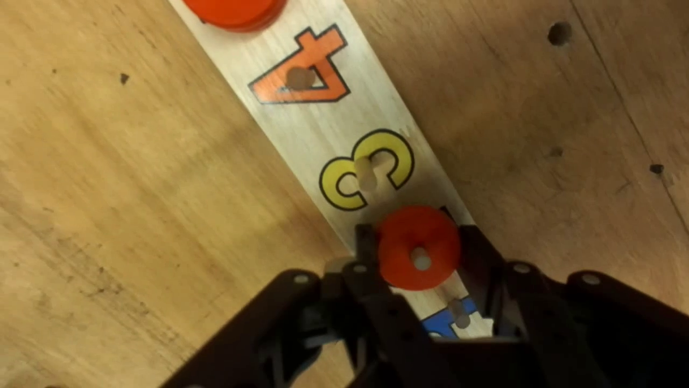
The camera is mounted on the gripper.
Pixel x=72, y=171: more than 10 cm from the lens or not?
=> yes
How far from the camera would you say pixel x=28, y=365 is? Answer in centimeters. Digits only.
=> 20.8
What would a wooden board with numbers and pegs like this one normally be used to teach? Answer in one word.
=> Counting
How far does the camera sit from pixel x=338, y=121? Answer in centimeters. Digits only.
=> 16.8
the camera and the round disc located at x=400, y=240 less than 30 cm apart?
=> yes
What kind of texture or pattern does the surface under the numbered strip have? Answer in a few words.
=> Wood grain with dark marks
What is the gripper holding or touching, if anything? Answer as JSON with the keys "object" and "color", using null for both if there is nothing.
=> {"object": "disc", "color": "red"}
